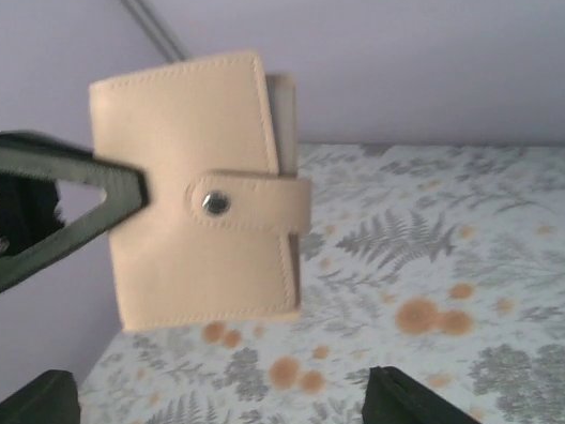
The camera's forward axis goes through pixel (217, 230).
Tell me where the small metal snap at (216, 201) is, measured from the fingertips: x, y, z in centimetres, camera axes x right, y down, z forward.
(-0.2, -4.5, 8.3)

